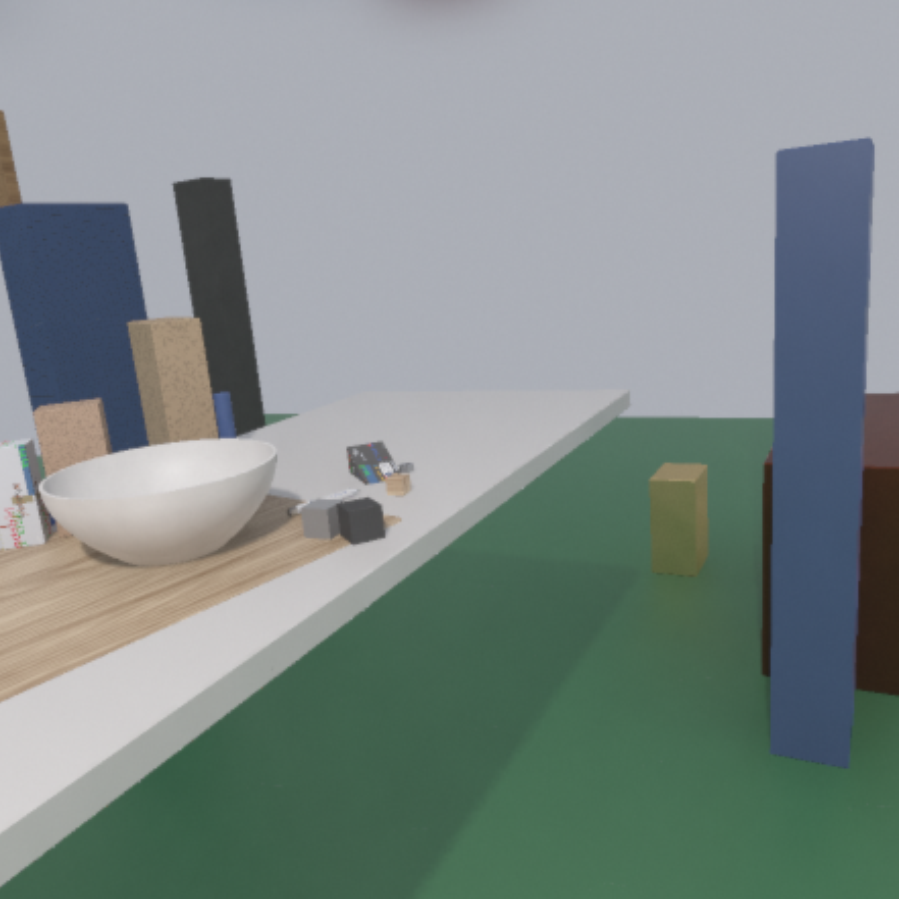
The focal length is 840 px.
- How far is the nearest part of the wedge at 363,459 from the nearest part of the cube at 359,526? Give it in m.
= 0.16
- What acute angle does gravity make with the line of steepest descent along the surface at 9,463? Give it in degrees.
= 0
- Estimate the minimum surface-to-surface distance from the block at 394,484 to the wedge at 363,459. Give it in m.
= 0.04
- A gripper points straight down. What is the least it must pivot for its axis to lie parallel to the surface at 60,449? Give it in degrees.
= 0
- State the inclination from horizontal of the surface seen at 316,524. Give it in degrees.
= 90
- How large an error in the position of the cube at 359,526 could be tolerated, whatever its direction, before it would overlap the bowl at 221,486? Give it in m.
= 0.06
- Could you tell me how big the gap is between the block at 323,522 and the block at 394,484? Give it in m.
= 0.11
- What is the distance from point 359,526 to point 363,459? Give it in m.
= 0.25
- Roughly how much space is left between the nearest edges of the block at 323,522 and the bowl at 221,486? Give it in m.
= 0.03
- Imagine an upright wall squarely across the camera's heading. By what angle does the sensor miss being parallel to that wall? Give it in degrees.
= 13
